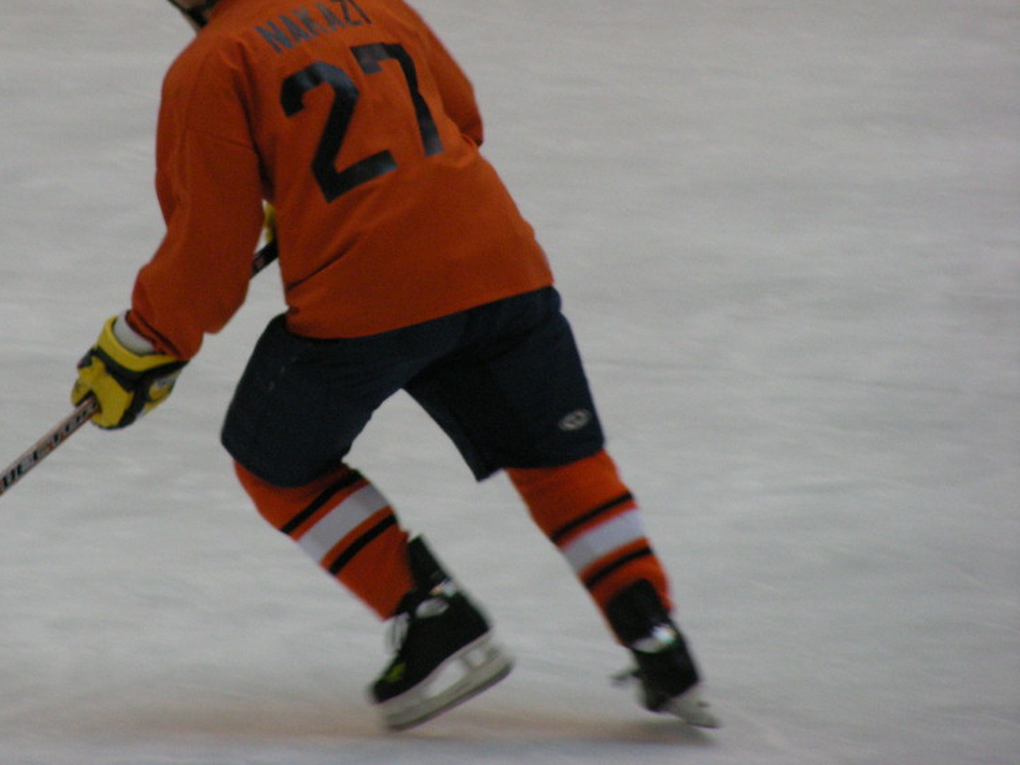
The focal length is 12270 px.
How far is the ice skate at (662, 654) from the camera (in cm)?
2245.0
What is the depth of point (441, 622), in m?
22.395
